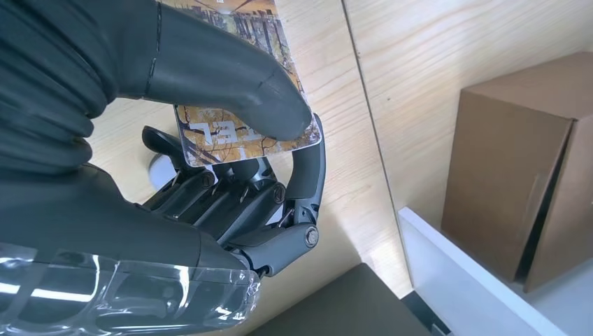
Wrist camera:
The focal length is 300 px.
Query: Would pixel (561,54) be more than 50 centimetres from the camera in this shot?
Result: no
